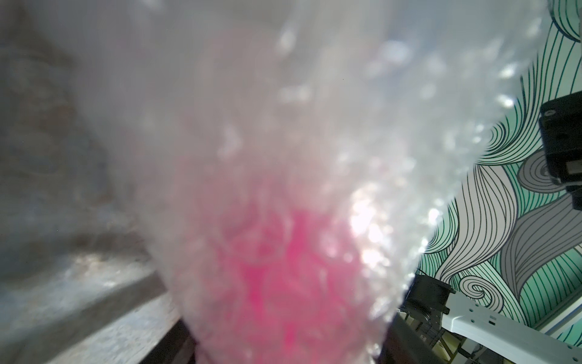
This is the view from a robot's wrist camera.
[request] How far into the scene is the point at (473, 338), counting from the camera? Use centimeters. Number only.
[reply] 37.2
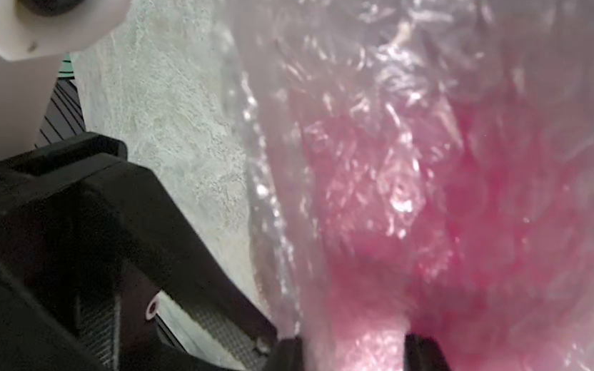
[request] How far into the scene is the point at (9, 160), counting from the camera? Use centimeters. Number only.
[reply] 14.4
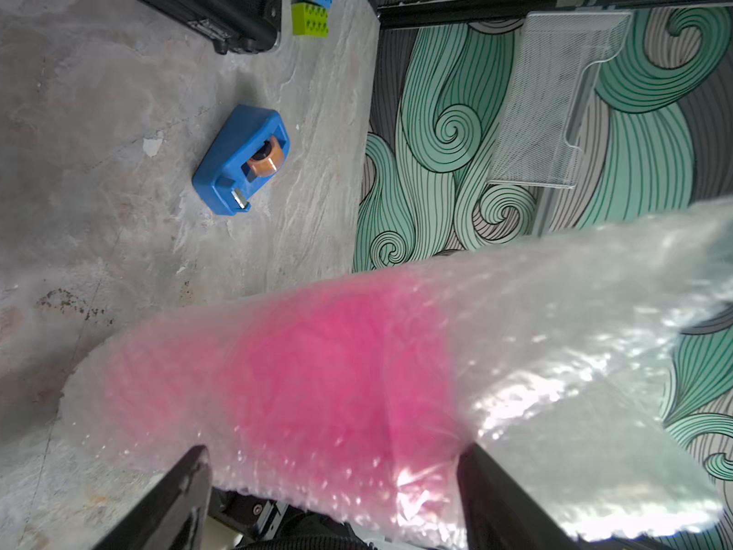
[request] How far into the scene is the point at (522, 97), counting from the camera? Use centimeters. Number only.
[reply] 65.6
